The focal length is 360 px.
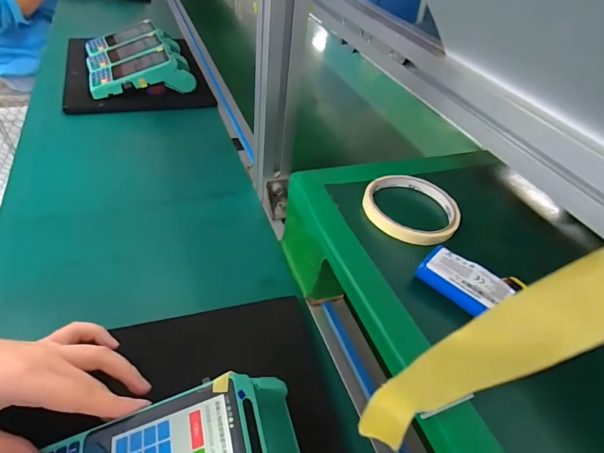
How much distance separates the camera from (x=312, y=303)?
0.375 m

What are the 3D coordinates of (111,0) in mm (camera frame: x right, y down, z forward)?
(-564, -669, 1066)

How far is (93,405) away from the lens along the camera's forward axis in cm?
23.0

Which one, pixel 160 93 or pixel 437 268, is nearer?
pixel 437 268

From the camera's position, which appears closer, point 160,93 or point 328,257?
point 328,257

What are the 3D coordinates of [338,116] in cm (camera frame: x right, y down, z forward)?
(9.0, -27.0, 87.9)

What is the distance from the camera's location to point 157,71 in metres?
0.619

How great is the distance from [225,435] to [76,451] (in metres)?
0.098

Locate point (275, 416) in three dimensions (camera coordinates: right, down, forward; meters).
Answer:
(-0.020, 0.146, 0.276)

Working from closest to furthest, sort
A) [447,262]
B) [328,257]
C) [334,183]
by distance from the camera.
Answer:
1. [447,262]
2. [328,257]
3. [334,183]

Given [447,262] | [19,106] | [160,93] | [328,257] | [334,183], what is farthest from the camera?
[19,106]

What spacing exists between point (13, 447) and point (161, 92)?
56.7cm

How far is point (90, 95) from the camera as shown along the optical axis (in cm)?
60.2

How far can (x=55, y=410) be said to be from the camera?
0.734ft

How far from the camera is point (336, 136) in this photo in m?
0.907

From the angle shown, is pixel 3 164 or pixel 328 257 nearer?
pixel 328 257

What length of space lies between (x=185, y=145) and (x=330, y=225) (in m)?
0.366

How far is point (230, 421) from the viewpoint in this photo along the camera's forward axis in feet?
0.740

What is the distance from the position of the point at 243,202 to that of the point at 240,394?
283 mm

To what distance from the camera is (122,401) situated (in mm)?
238

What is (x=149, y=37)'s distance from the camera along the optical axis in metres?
0.687

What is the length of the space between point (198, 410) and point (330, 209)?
189 millimetres

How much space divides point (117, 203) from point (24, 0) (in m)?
0.992
